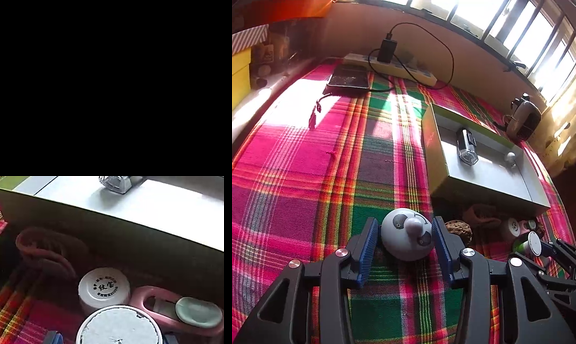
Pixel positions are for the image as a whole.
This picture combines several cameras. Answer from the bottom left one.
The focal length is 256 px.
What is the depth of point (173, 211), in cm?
19.1
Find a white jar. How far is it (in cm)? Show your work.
Pixel: (105, 288)
Opposite edges: (78, 294), (128, 281)
Apparent size = sqrt((128 - 78)^2 + (294 - 281)^2) = 52 px
Physical size: about 2.7 cm
Distance = focal length * physical size / apparent size = 256 * 2.7 / 52 = 13.3 cm
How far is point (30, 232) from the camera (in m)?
0.164
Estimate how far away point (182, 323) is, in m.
0.114
